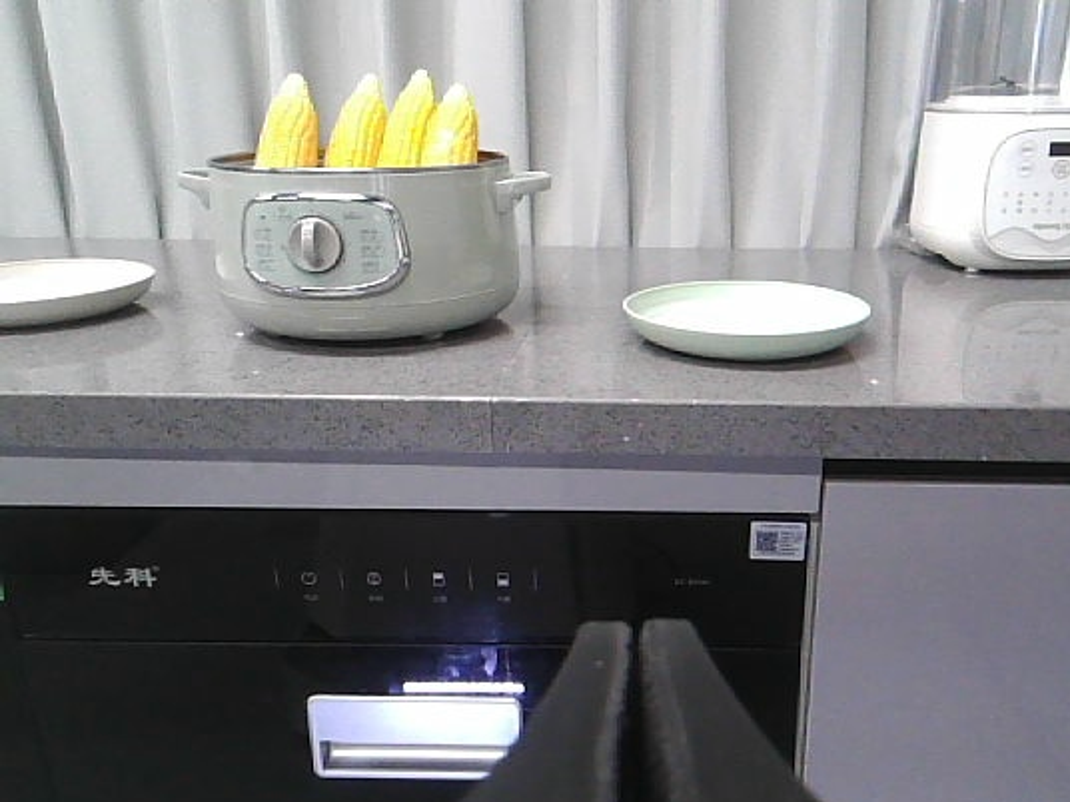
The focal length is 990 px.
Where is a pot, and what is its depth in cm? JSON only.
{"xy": [330, 254], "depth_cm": 76.3}
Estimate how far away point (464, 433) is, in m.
0.686
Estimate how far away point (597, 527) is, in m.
0.728
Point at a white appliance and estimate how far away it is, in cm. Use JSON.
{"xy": [1023, 170], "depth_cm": 101.1}
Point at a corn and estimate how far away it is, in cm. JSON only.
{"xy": [290, 130], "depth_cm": 90.6}
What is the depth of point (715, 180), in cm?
128.3
